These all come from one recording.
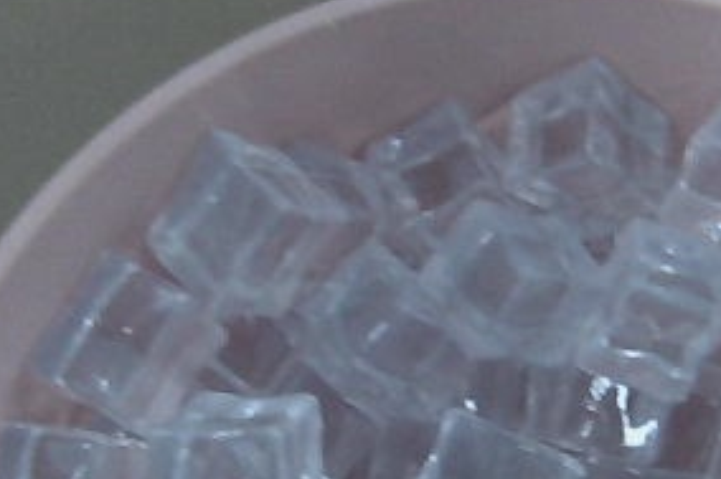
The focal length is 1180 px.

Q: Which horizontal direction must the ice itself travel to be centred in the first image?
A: Right.
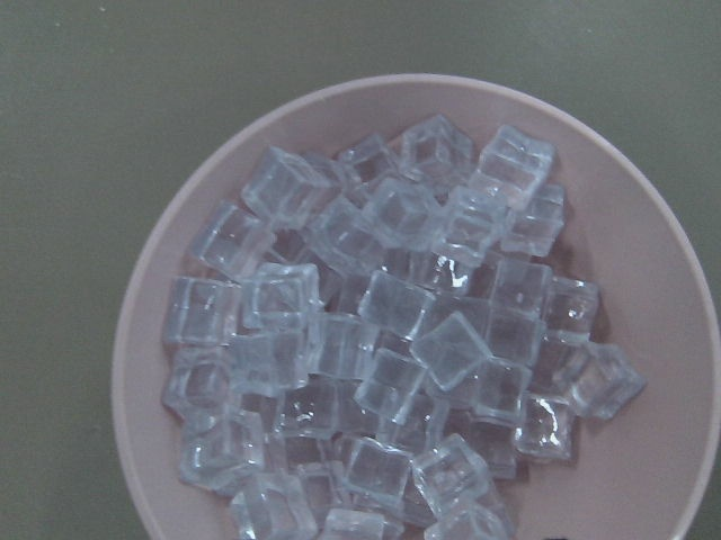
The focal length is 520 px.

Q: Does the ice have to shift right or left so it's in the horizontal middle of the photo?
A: Right.
